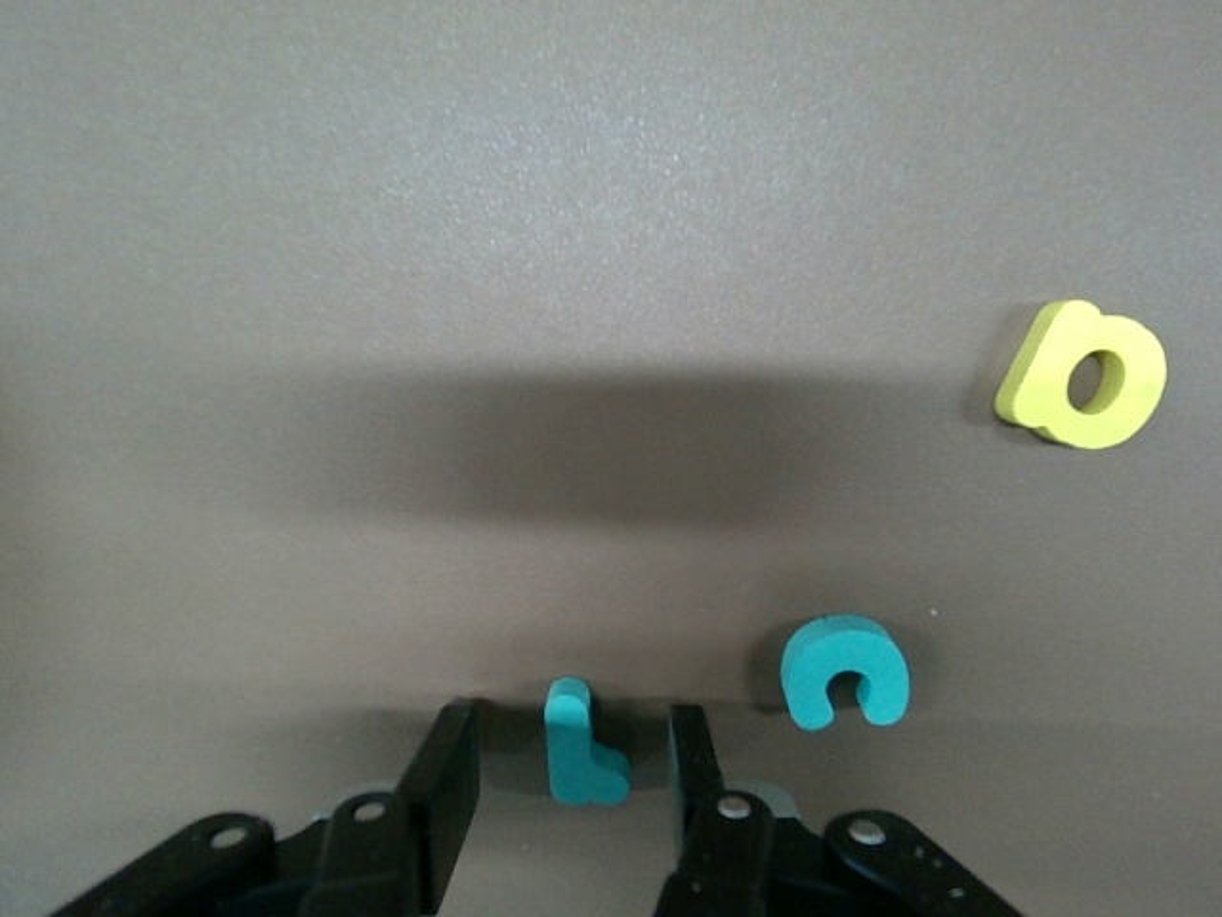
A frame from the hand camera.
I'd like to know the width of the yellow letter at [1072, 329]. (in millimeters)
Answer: 27 mm
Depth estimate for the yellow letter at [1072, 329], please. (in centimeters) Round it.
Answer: 13 cm
